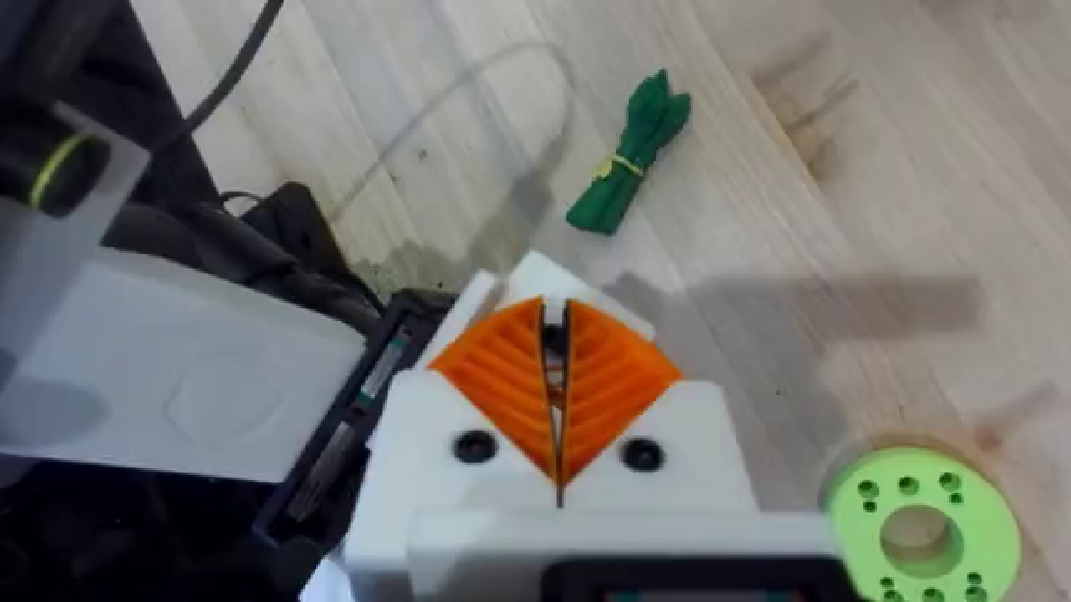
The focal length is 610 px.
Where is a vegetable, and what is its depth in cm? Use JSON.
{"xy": [631, 153], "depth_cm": 35.3}
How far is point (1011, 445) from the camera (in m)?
0.319
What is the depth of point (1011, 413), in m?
0.319
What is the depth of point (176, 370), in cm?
16.5
